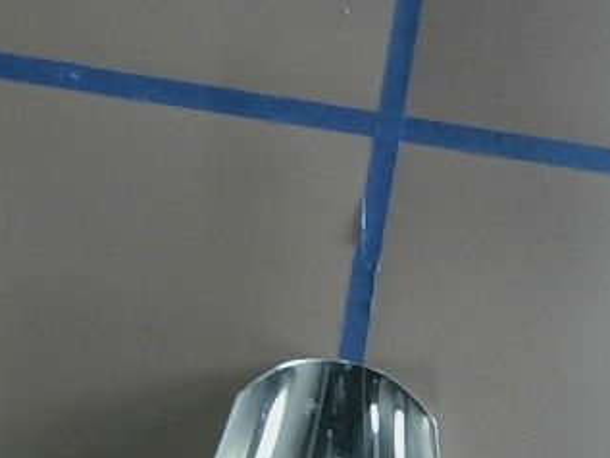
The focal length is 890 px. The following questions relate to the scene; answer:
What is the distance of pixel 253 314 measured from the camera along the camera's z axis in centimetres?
33.4

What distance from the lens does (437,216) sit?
1.090ft

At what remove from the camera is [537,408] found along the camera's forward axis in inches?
12.94

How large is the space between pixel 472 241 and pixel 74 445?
164 millimetres

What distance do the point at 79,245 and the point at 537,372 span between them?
0.579ft

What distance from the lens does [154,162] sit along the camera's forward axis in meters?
0.337

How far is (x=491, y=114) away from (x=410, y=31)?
0.044m

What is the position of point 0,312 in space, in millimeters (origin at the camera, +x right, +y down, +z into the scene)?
(-110, 30, 338)

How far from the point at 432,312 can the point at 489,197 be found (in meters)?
0.049

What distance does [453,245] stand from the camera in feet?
1.088

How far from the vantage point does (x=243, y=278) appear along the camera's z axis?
33.5 centimetres

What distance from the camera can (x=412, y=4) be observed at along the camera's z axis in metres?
0.335

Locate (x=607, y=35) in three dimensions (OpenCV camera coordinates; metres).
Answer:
(0.116, -0.074, 0.331)

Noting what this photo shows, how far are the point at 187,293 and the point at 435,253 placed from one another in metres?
0.093

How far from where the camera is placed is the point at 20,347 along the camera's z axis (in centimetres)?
33.7

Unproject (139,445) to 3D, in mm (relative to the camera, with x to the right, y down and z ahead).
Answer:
(-60, 79, 334)

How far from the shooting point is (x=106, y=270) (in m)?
0.337

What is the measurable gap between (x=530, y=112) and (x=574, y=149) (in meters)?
0.022
